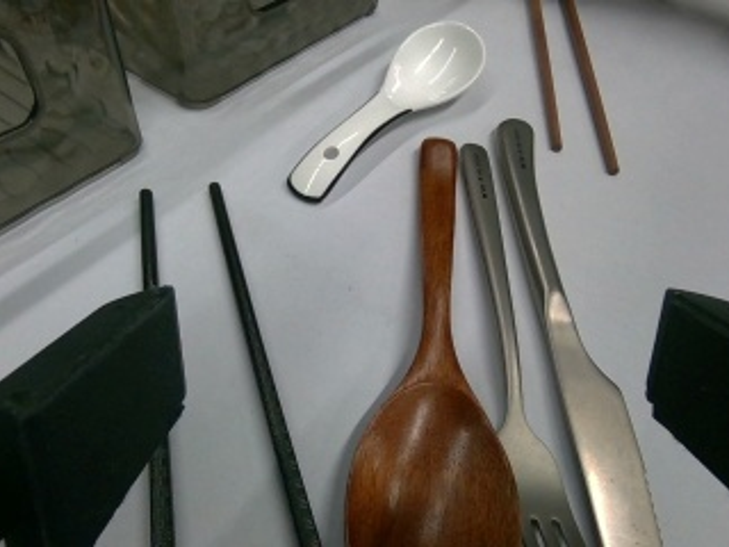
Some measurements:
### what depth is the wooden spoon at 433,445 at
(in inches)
4.9 inches

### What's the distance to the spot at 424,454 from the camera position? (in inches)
4.8 inches

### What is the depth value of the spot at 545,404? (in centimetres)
15.1 centimetres

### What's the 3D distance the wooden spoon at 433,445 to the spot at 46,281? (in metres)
0.129 metres

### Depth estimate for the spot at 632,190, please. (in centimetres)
22.6 centimetres

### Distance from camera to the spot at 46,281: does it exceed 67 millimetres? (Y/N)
Y

